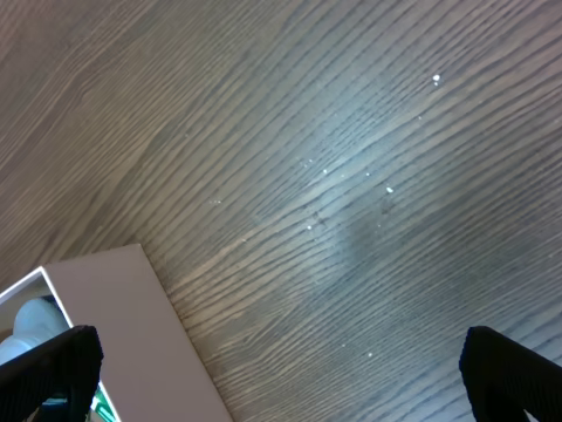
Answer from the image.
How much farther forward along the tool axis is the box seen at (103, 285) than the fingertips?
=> 6.7 inches
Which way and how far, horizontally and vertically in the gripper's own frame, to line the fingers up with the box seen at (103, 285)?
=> Left 5.3 inches, down 4.1 inches
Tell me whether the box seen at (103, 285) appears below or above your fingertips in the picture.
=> Above
